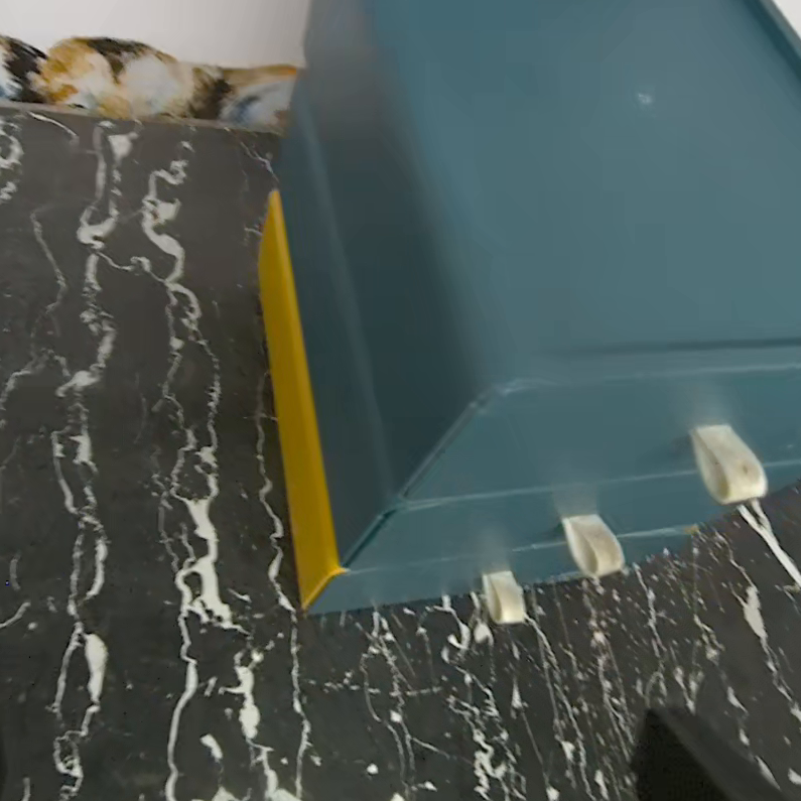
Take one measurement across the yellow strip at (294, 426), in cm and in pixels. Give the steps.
Real size ≈ 19.5 cm
Opposite edges: (263, 236), (322, 589)
Size in pixels = √((322 − 263)² + (589 − 236)²) = 358 px
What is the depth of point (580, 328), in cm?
17.1
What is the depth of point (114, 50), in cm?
47.1
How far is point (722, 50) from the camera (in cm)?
25.4
